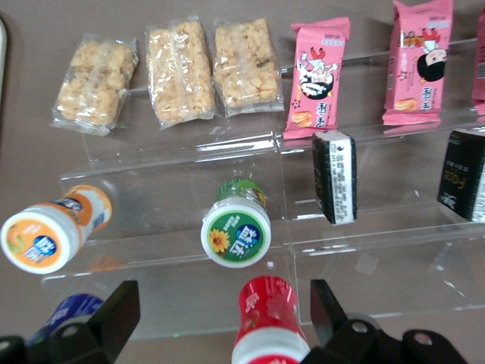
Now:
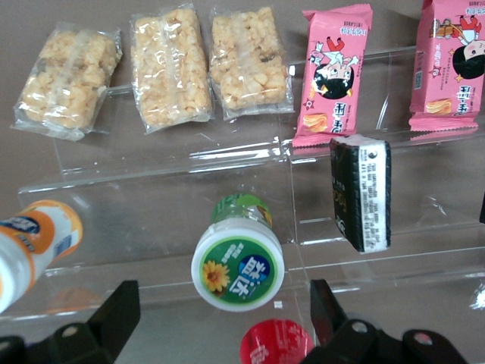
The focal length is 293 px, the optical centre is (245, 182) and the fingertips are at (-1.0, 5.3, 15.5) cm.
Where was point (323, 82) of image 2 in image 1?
[307, 85]
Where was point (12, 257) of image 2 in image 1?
[67, 227]
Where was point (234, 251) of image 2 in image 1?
[233, 222]
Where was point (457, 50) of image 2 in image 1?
[420, 57]
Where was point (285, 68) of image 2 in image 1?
[276, 73]
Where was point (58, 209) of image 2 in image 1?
[93, 192]
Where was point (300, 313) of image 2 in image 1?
[286, 271]
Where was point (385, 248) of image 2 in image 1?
[352, 221]
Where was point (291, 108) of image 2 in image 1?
[282, 106]
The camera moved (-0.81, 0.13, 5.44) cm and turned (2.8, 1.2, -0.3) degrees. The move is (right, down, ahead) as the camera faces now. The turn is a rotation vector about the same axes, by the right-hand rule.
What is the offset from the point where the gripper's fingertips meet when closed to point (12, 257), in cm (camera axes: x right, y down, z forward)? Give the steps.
Match in image 1: (67, 227)
Lens distortion: small
With the camera's turn undone = (67, 227) rotated by (-2.8, -1.2, 0.3) degrees = (57, 242)
Disparity in x = 57 - 12 = 45 px
Pixels from centre = 57 - 245 = -188 px
Depth = (focal length * move right - pixels from centre * move ahead) / disparity = (293 * (-0.81) - (-188) * 5.44) / 45 = (-237.33 - (-1022.72)) / 45 = 785.39 / 45 = 17.5 cm
Right of the camera ≈ -14.1 cm
Down from the camera ≈ 4.5 cm
Offset = (right, down, depth) - fingertips = (-14.1, 4.5, 17.5) - (-1.0, 5.3, 15.5) = (-13.1, -0.8, 2.0) cm
Between the fingers? no
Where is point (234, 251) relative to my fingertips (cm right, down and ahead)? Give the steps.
Match in image 1: (233, 222)
Lens distortion: small, but there's too little parallax to triangulate reliably
Estimated depth ≈ 16.6 cm
Right of the camera = (x - centre x) * depth / focal length = (234 - 245) * 16.6 / 293 = -0.6 cm
Down from the camera = (y - centre y) * depth / focal length = (251 - 182) * 16.6 / 293 = 3.9 cm
Offset = (right, down, depth) - fingertips = (-0.6, 3.9, 16.6) - (-1.0, 5.3, 15.5) = (0.4, -1.4, 1.1) cm
Between the fingers? maybe
